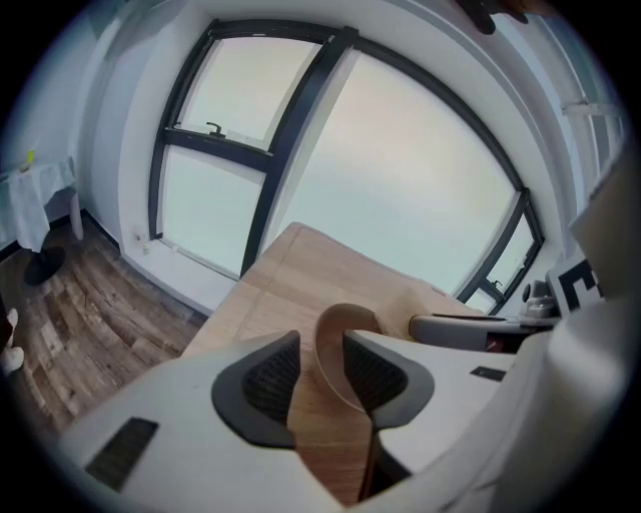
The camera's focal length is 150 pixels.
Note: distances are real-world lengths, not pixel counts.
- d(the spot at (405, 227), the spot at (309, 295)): 81 cm.
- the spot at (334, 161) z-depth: 70 cm.
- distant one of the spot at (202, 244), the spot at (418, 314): The spot at (202, 244).
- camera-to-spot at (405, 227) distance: 81 cm.
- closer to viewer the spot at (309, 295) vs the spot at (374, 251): The spot at (309, 295).
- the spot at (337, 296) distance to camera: 25 cm.
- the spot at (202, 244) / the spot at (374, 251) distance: 114 cm.
